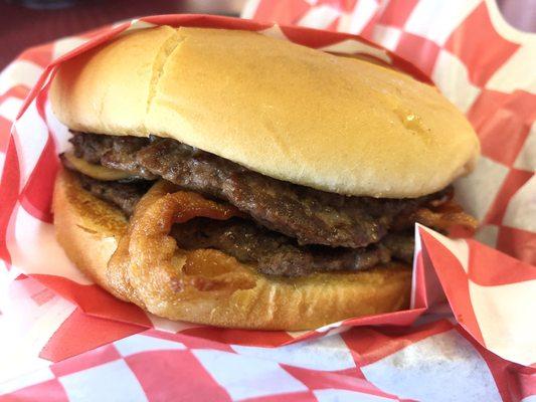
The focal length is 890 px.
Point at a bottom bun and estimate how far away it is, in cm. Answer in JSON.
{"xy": [207, 273], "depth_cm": 23.2}
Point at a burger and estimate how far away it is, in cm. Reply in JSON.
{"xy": [251, 177], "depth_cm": 23.6}
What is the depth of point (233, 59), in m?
0.24
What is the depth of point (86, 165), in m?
0.27
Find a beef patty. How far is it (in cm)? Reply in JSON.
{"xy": [268, 205], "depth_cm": 23.3}
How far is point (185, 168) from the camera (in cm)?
23.5
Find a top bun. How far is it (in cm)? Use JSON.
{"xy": [271, 111], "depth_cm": 23.0}
